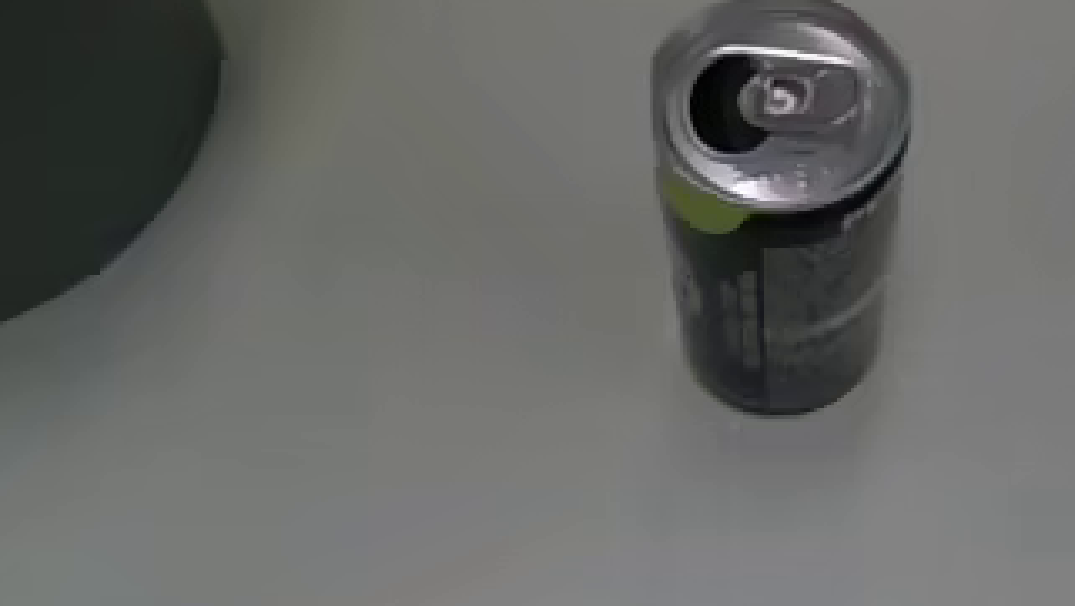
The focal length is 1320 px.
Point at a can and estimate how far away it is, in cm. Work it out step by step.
Pixel: (778, 202)
Edge pixels: (661, 204), (899, 204)
Size in pixels = 899 - 661 = 238 px
True size ≈ 4.8 cm
Depth = focal length × true size / size in pixels = 1320 × 4.8 / 238 = 26.6 cm
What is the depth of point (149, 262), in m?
0.37
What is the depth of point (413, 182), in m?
0.38
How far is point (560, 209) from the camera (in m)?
0.37
